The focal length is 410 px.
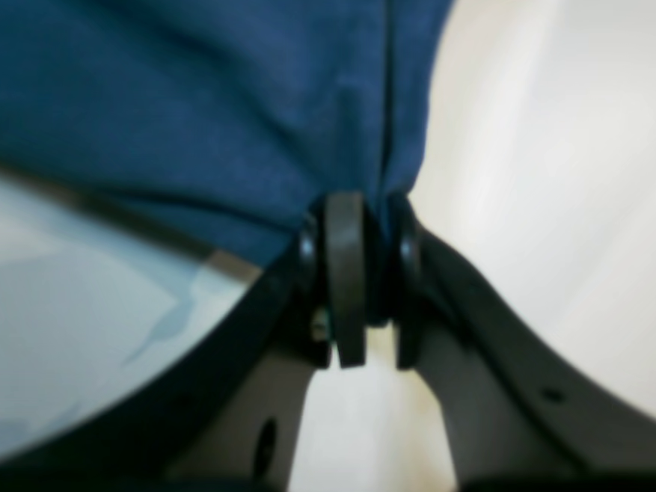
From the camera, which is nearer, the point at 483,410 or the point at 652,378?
the point at 483,410

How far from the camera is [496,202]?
185 millimetres

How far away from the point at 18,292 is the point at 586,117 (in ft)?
0.817

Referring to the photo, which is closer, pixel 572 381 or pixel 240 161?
pixel 572 381

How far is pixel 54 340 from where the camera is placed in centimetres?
15.7

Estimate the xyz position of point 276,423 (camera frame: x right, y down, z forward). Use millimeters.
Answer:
(-9, 32, 75)

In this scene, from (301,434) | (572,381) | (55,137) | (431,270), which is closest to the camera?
(572,381)

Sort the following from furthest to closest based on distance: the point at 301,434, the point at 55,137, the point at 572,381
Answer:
1. the point at 301,434
2. the point at 55,137
3. the point at 572,381

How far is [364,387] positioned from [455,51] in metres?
0.153

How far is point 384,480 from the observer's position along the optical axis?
0.189 metres

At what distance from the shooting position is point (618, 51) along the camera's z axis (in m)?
0.189

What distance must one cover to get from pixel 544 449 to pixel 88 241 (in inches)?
6.17

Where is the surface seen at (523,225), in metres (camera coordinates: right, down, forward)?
(0.095, -0.010, 0.189)

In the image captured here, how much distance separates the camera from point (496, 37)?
0.177 metres

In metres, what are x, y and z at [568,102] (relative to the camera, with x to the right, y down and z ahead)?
(0.116, -0.069, 0.187)

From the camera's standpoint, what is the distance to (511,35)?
0.582 ft

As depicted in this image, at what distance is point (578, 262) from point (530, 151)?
64 millimetres

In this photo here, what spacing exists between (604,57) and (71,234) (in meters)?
0.244

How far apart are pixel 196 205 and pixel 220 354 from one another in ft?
0.277

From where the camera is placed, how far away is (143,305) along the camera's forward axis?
16.1 cm

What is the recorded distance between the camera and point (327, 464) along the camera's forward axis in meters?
0.182

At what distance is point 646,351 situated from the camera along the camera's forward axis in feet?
0.703
